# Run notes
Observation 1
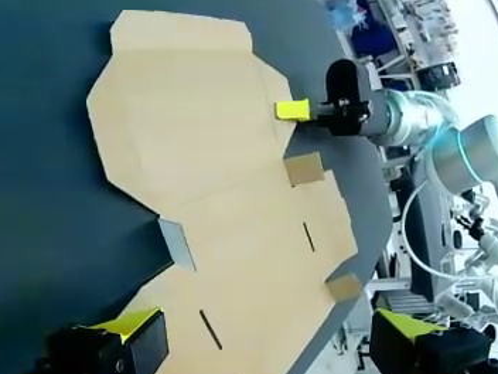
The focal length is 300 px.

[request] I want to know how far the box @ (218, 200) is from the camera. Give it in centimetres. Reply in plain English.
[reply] 27.8 centimeters, roughly.
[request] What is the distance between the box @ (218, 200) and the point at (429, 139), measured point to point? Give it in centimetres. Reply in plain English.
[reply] ~39.9 centimeters
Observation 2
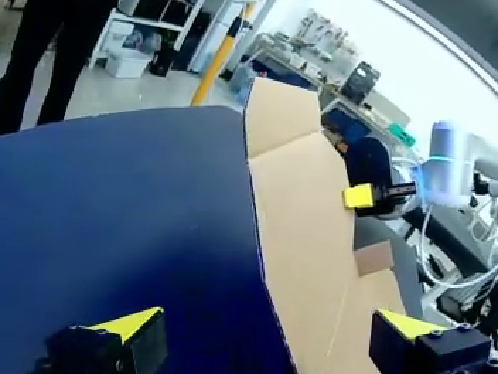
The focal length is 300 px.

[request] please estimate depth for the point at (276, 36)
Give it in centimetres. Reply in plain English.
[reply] The camera is 439.5 centimeters from the point at (276, 36).
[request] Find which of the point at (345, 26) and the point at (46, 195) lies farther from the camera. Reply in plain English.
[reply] The point at (345, 26).
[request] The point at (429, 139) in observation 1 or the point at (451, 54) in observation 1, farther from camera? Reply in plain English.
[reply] My answer is the point at (451, 54) in observation 1.
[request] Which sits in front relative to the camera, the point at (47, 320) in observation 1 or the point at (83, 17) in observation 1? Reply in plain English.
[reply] The point at (47, 320) in observation 1 is closer to the camera.
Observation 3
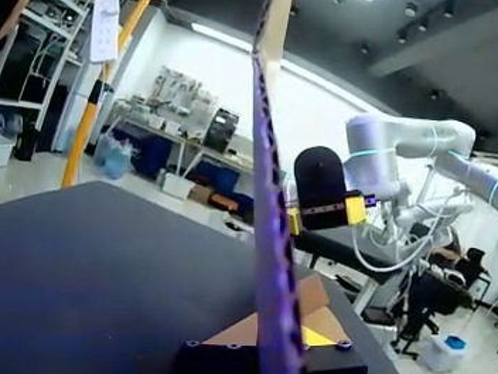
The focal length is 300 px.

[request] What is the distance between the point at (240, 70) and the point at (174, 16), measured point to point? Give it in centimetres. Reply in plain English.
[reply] Approximately 153.5 centimeters.
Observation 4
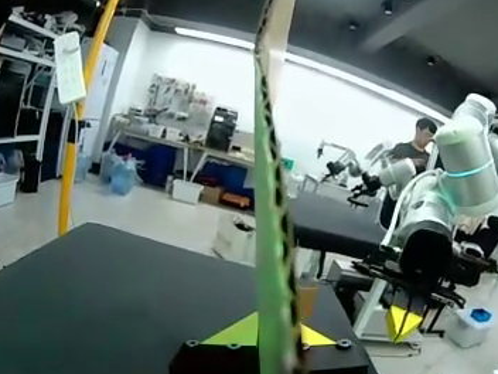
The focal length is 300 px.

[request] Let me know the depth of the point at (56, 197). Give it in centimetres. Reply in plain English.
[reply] Somewhere near 282.3 centimeters.
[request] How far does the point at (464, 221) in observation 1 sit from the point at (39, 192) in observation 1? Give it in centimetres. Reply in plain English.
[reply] That's roughly 168.8 centimeters.
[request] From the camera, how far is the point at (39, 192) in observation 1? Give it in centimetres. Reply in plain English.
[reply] 15.9 centimeters, roughly.
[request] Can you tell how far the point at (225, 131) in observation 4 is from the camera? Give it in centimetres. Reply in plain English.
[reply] It's 432.4 centimeters away.
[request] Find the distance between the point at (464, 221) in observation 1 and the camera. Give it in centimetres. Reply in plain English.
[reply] Maybe 126.6 centimeters.
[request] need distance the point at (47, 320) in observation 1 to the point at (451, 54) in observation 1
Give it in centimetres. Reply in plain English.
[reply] I'd say 508.6 centimeters.
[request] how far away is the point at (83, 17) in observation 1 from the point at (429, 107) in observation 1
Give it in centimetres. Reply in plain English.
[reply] That's roughly 52.3 centimeters.
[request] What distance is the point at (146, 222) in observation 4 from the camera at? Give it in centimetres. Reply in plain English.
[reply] 289.5 centimeters, roughly.
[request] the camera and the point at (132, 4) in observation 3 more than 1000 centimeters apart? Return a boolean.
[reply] false
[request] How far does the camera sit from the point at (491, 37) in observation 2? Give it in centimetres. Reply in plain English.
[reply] I'd say 288.9 centimeters.
